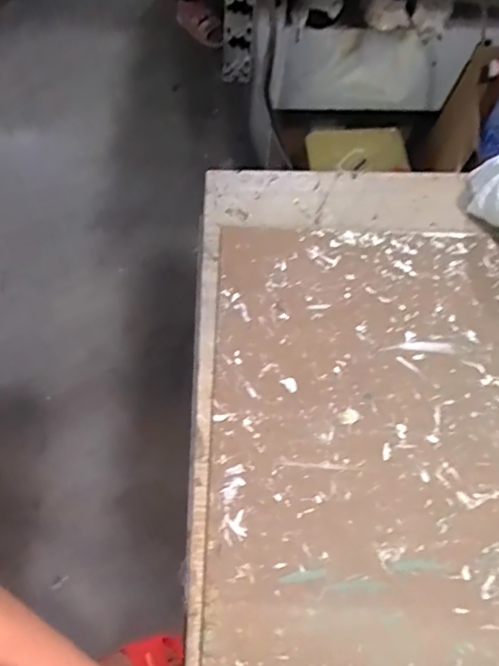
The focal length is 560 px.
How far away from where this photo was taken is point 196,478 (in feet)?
1.419

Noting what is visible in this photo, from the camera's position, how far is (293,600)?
387mm

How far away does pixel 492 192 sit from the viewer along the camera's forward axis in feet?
1.776

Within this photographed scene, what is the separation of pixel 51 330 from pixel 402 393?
122.9cm

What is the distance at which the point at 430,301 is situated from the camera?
53.3 centimetres

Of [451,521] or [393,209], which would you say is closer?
[451,521]

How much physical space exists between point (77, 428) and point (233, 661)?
3.752 feet

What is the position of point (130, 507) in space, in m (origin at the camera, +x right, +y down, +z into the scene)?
(-0.299, 0.438, 1.345)

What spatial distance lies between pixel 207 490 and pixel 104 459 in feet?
3.453

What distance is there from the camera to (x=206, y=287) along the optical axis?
525 millimetres

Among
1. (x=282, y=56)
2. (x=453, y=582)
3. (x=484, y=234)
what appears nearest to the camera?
(x=453, y=582)

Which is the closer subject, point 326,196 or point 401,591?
point 401,591

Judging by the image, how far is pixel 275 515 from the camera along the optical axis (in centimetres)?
42.0

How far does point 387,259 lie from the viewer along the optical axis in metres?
0.554

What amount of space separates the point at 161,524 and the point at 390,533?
997 mm

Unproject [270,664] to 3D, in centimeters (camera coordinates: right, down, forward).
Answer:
(1.5, 22.5, 36.4)

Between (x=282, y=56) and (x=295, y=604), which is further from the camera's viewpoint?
(x=282, y=56)

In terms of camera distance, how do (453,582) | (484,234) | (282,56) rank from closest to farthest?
(453,582) → (484,234) → (282,56)

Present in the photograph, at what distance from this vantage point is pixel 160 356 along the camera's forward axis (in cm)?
143.6

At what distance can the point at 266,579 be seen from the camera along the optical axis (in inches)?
15.46

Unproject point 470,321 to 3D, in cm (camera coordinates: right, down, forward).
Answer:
(19.0, -0.7, 52.5)

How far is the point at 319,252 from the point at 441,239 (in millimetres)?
116
